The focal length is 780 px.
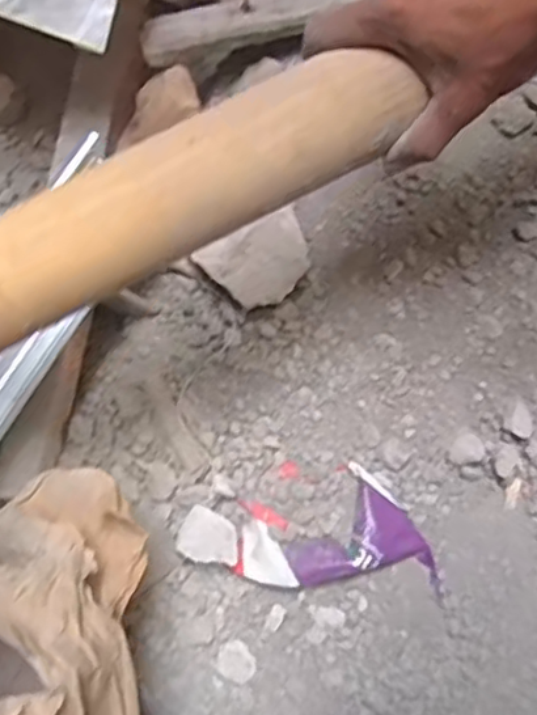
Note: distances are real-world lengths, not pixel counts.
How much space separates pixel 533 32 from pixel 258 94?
0.14m

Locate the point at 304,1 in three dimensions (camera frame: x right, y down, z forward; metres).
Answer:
(0.031, -0.309, 0.678)

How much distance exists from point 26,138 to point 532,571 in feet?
1.94

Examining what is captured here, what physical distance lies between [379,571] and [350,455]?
3.53 inches

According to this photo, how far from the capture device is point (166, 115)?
0.65 m

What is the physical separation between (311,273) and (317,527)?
20.8 centimetres

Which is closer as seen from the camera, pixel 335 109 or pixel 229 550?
pixel 335 109

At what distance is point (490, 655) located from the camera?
586 millimetres

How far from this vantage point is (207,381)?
647 mm

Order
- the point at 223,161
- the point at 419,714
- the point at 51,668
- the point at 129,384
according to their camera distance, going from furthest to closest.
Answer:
the point at 129,384 → the point at 419,714 → the point at 223,161 → the point at 51,668

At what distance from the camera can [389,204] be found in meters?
0.65

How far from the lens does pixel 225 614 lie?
59.1 centimetres

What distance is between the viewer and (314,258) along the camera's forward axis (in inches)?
25.83

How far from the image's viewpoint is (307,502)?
23.89 inches

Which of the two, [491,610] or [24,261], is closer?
[24,261]

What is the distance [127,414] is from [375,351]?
20.9 centimetres

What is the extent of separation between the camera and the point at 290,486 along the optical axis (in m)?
0.61

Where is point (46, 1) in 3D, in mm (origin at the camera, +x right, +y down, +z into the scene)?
(-162, -259, 562)

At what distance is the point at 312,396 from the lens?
0.63m

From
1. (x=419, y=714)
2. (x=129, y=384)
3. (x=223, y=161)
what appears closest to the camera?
(x=223, y=161)

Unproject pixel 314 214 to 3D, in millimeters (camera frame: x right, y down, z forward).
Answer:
(39, -121, 660)

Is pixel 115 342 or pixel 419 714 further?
pixel 115 342

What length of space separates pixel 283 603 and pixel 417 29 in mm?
409
